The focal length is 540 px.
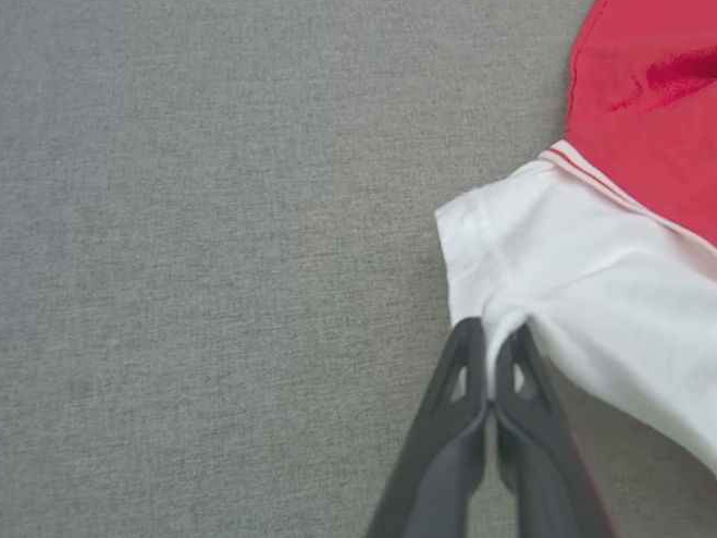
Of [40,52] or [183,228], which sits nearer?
[183,228]

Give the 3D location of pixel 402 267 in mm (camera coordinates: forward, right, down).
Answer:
(207, 17, -1)

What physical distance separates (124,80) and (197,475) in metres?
0.176

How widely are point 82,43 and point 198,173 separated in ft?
0.327

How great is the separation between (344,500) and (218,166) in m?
0.141

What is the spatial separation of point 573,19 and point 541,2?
2.0 centimetres

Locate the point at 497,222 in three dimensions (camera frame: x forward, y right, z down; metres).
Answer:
(0.169, 0.045, -0.015)

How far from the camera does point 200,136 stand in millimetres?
242

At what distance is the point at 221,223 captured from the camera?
22.1 centimetres

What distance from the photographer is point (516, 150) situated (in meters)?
0.229

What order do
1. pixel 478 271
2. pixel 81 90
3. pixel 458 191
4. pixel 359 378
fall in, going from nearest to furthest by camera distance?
1. pixel 478 271
2. pixel 359 378
3. pixel 458 191
4. pixel 81 90

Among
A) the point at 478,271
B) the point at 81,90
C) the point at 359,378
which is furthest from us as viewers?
the point at 81,90

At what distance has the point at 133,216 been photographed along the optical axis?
0.741ft

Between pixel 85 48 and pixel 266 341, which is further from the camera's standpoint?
pixel 85 48

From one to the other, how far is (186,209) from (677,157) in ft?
0.678

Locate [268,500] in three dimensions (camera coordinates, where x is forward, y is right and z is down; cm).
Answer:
(17.8, -2.9, 7.5)

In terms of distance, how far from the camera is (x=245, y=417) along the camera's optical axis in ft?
0.619

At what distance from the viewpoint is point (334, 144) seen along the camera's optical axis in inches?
9.26

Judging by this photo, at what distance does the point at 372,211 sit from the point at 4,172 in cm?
14.8

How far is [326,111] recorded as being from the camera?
0.799ft

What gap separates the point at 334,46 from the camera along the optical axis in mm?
264

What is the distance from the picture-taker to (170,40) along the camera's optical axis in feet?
0.890

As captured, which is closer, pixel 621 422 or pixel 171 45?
pixel 621 422
